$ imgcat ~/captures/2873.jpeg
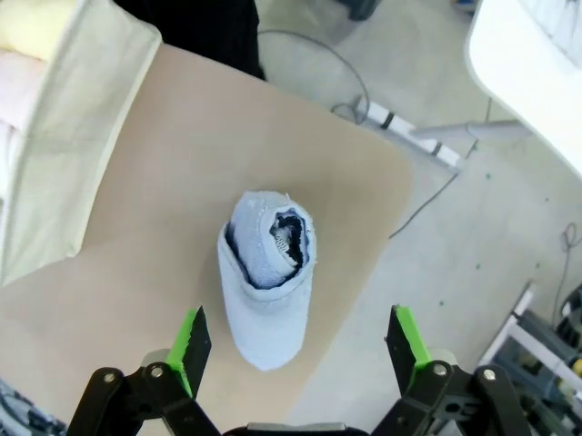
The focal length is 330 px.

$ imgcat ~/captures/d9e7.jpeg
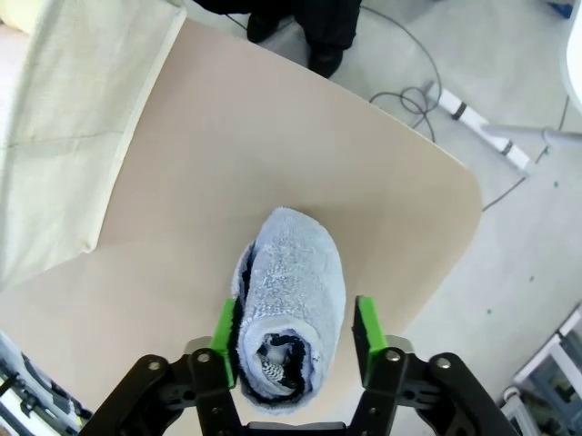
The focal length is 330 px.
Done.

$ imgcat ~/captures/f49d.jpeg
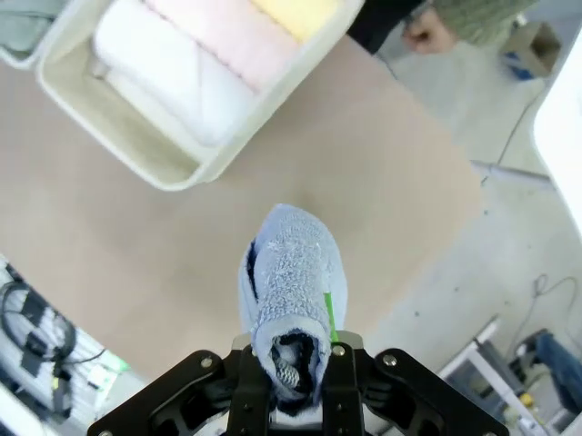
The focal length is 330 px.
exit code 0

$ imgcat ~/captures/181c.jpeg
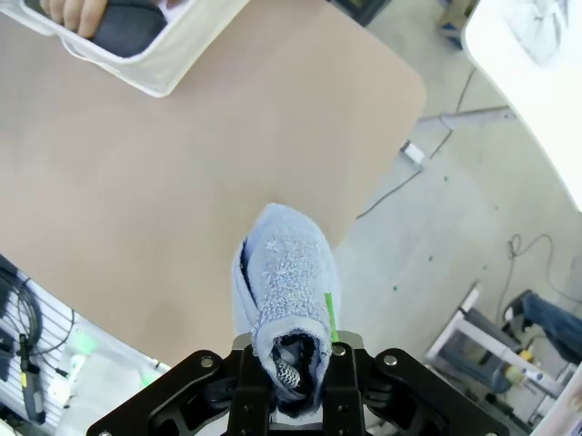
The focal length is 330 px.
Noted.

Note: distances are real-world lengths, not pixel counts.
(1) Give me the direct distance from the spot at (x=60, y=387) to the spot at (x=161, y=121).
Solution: 62.5 centimetres.
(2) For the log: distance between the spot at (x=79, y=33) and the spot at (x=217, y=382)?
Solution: 34.9 centimetres.
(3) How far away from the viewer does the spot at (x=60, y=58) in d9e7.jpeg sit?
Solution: 14.6 centimetres.
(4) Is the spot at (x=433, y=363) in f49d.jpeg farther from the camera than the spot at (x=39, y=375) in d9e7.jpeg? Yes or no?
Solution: Yes.
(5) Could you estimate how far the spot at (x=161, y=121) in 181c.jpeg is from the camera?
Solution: 39.9 centimetres.
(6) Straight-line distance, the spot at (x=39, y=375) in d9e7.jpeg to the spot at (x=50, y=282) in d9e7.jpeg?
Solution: 58.7 centimetres.
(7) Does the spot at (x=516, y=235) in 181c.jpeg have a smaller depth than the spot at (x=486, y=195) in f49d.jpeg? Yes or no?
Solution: No.
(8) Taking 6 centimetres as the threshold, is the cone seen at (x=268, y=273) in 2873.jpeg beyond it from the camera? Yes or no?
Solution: Yes.
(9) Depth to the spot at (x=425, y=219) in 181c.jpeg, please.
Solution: 153.7 centimetres.
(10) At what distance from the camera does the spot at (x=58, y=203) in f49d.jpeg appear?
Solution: 39.7 centimetres.
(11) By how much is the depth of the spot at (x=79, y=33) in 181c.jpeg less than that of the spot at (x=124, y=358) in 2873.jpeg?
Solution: 12.1 centimetres.
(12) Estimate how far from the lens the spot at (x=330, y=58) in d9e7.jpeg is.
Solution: 93.7 centimetres.
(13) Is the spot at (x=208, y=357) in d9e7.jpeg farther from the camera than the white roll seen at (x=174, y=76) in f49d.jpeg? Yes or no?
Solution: No.
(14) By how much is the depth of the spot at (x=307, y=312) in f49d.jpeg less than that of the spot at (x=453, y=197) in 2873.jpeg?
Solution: 117.3 centimetres.
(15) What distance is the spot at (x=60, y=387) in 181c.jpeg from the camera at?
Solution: 54.6 centimetres.
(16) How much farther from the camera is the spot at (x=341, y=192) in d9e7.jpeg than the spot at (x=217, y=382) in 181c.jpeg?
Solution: 16.7 centimetres.
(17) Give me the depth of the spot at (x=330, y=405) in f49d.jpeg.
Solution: 7.8 centimetres.
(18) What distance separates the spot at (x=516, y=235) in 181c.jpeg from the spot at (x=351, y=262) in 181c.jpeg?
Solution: 114.3 centimetres.
